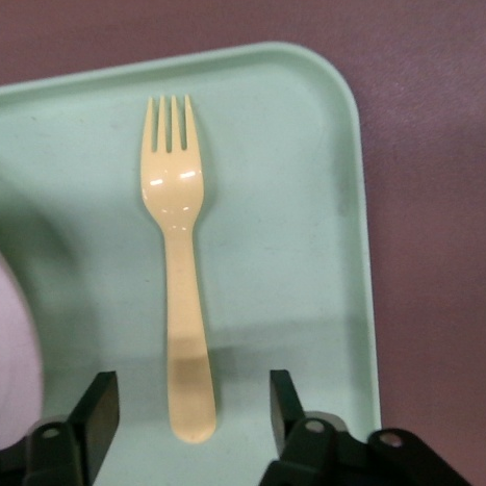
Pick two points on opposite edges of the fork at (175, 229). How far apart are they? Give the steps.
True span ≈ 15.8 cm
Endpoints: (166, 96), (190, 442)
Span in the image = √((190 - 166)² + (442 - 96)²) = 347 px
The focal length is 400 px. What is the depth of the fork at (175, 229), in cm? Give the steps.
Depth = focal length · true span / span in the image = 400 · 15.8 / 347 = 18.2 cm
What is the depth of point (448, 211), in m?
0.176
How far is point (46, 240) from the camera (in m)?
0.183
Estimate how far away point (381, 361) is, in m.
0.192
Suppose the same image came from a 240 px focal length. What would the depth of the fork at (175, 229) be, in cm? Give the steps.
Depth = focal length · true span / span in the image = 240 · 15.8 / 347 = 10.9 cm
